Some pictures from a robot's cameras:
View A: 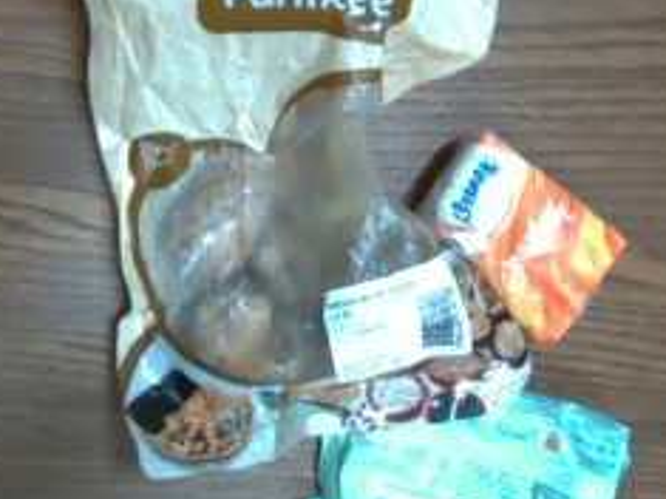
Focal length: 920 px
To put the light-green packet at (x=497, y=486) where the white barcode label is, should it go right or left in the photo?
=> left
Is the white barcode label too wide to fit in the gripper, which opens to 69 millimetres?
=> no
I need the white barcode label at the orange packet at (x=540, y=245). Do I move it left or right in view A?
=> right
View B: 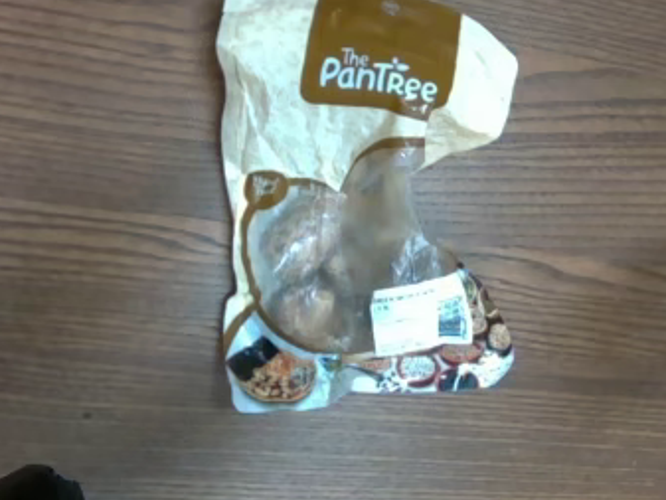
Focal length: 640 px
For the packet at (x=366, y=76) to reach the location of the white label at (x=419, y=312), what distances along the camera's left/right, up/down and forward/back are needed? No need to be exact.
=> right 25 millimetres; down 108 millimetres; forward 16 millimetres
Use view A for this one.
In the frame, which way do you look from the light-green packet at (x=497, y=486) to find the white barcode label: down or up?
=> up
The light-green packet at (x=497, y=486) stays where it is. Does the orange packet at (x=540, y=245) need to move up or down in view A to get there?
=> down
